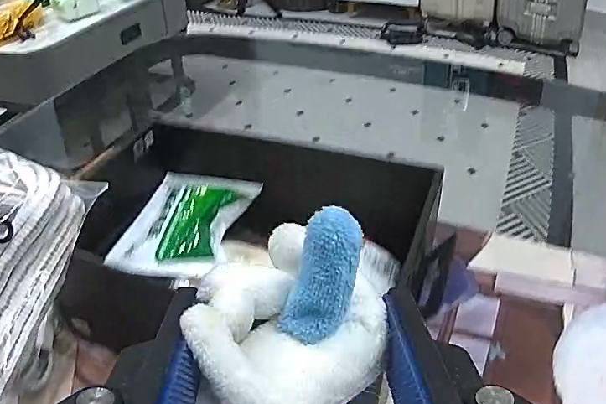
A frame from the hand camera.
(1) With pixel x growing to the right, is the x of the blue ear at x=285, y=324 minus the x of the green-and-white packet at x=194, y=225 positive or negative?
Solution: positive
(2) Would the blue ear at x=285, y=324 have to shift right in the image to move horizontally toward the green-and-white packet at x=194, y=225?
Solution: no
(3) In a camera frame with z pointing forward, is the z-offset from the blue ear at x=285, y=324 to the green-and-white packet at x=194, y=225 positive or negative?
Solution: positive
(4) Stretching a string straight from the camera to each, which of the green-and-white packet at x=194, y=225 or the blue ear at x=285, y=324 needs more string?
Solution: the green-and-white packet
